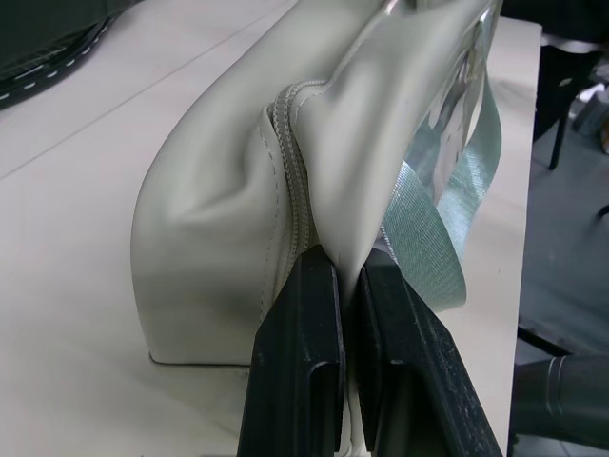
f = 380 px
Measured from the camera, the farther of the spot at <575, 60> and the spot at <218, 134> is the spot at <575, 60>.
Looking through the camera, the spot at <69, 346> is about 20 cm away.
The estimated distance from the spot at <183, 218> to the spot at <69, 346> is 16 cm.
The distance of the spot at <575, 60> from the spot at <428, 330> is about 106 cm.
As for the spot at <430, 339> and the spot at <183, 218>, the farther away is the spot at <183, 218>.
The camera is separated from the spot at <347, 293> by 8 cm.
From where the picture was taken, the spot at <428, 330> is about 6 cm away.
